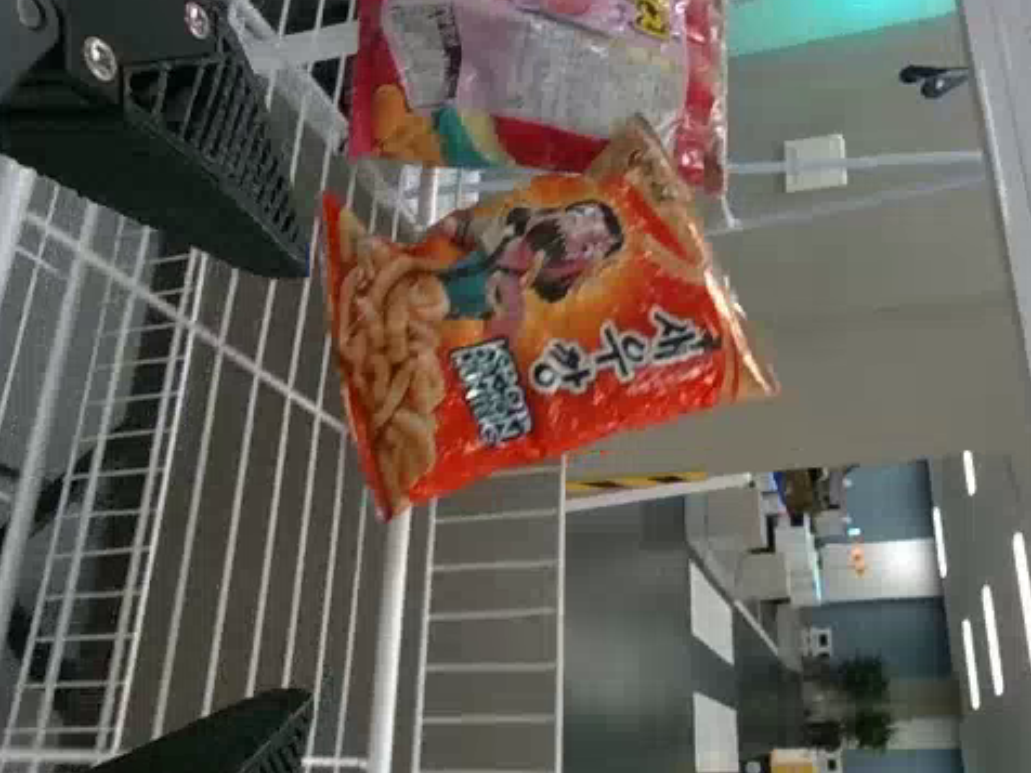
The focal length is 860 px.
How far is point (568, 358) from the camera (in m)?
0.438
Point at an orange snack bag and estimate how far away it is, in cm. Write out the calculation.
Pixel: (564, 312)
Edges: (338, 362), (707, 243)
Size in the image = √((707 - 338)² + (362 - 243)²) = 388 px
Real size ≈ 20.0 cm
Distance from the camera = focal length · real size / size in the image = 860 · 20.0 / 388 = 44.3 cm
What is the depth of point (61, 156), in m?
0.117
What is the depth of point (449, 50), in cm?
47.8
